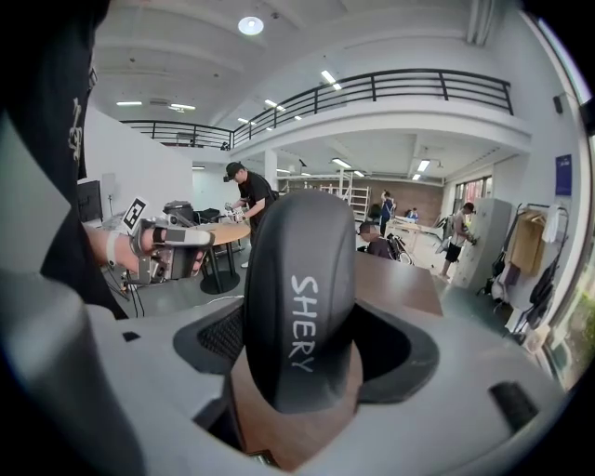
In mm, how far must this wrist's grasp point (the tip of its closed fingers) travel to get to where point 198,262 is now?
222

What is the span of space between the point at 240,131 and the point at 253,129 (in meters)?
1.380

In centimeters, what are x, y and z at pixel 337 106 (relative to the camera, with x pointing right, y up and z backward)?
(81.3, 280.1, -243.0)

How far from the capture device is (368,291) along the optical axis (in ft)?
2.047

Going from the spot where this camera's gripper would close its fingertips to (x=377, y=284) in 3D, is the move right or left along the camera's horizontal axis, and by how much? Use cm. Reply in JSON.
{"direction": "right", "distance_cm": 42.7}

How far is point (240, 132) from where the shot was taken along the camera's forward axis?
13.848 feet

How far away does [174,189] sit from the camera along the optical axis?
2.458 meters

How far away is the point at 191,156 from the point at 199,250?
5.050 meters

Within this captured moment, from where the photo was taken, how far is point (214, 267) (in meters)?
1.468

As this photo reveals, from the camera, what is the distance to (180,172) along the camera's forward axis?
2533 mm

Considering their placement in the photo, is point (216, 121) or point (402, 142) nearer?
point (402, 142)

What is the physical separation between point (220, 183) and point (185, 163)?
350.7 cm

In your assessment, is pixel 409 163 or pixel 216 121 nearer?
pixel 409 163

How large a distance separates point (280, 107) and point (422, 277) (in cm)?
462.1

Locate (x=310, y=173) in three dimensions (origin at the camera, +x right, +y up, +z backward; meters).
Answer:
(0.441, 2.694, -6.066)

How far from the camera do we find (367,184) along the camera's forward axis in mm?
5876

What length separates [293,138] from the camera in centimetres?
279.8

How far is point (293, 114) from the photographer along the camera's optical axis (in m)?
3.015

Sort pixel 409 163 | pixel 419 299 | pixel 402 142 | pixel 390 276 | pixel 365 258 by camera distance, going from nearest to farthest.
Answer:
pixel 419 299
pixel 390 276
pixel 365 258
pixel 402 142
pixel 409 163

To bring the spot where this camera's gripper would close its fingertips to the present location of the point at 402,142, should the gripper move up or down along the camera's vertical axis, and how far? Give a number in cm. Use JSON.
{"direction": "up", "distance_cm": 223.5}

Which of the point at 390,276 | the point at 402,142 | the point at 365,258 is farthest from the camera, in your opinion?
the point at 402,142

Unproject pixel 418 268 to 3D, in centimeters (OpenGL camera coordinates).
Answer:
(85.0, -25.5, -81.4)

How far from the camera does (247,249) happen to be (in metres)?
2.729

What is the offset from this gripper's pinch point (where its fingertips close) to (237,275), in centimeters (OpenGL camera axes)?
(-92.4, -58.5, -182.5)

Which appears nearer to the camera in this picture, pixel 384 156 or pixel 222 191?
pixel 384 156

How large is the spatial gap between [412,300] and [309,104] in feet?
12.716

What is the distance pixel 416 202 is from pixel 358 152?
334.2 cm
